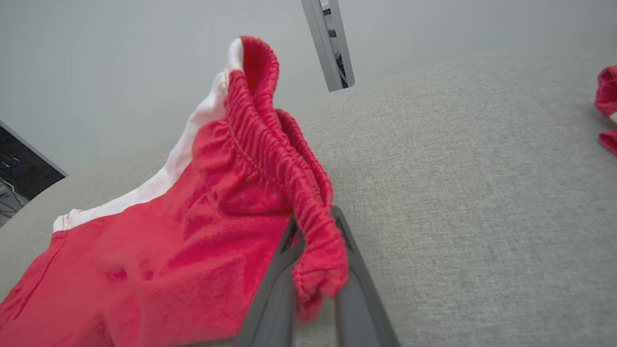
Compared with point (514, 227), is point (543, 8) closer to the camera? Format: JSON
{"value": false}
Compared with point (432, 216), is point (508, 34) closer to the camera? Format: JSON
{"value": false}
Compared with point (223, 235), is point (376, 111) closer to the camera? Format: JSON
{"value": false}
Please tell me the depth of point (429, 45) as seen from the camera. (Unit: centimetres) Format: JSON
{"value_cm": 53.6}
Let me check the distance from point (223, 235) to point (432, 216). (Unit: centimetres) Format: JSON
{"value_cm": 11.5}
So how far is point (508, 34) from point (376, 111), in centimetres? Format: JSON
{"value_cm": 46.2}
